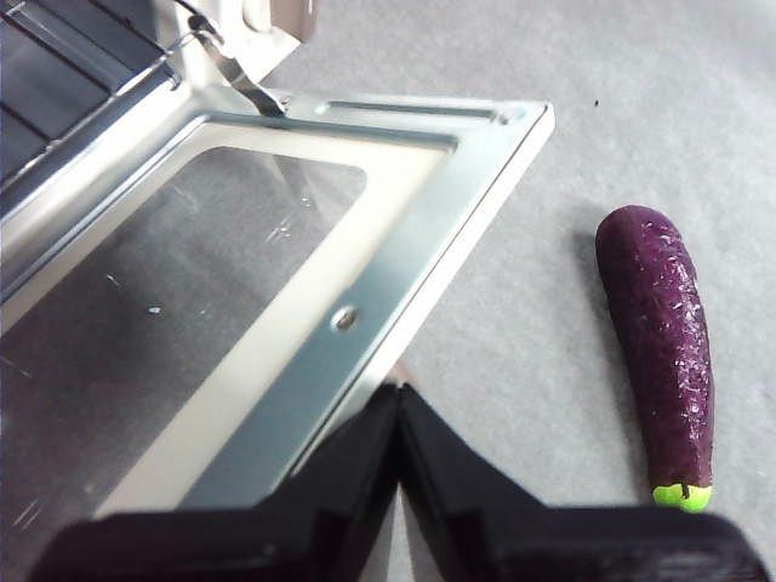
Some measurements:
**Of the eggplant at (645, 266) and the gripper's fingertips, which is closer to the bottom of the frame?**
the gripper's fingertips

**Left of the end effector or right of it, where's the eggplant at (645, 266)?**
right

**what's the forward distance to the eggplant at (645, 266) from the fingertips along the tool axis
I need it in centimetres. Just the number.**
16.1

